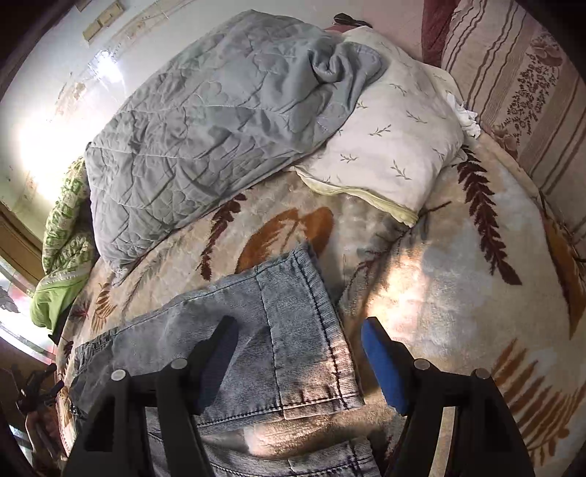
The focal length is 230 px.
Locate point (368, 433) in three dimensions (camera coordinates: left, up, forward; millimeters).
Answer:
(-56, -135, 130)

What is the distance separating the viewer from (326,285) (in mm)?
215

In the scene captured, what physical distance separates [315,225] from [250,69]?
22.4 cm

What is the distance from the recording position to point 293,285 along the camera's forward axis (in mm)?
220

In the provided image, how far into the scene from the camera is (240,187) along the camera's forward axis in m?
0.326

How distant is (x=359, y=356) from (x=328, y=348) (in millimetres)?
28

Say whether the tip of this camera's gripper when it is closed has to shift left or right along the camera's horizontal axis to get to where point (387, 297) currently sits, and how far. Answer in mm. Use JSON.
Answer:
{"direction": "right", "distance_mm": 77}

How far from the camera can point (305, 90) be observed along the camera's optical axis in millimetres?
204

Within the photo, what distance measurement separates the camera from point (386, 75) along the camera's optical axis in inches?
7.71

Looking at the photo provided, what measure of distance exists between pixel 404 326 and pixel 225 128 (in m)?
0.294

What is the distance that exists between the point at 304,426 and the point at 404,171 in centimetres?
24.1

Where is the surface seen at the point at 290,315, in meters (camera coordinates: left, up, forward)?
(0.006, -0.051, 0.202)

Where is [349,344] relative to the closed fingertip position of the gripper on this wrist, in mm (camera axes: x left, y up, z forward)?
(-39, -30, 35)

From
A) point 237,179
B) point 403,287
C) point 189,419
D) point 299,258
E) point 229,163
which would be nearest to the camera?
point 189,419

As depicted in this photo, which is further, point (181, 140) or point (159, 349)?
point (181, 140)

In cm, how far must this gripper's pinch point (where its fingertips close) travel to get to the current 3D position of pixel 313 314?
6.4

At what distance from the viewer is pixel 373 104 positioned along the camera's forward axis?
0.668 feet

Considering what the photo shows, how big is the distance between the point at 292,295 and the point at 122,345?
0.316m

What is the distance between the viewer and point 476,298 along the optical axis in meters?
0.144

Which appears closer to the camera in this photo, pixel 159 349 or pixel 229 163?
pixel 159 349

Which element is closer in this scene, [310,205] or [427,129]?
[427,129]

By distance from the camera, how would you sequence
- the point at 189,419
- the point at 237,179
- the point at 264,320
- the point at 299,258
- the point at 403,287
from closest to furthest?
1. the point at 189,419
2. the point at 403,287
3. the point at 264,320
4. the point at 299,258
5. the point at 237,179

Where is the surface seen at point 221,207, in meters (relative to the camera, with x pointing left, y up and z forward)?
(0.122, 0.083, 0.341)

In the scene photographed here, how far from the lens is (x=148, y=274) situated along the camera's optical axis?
350 mm

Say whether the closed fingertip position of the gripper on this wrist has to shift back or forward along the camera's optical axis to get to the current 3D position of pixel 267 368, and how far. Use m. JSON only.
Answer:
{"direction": "forward", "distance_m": 0.046}

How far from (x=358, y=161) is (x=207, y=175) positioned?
200 millimetres

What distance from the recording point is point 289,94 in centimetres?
20.8
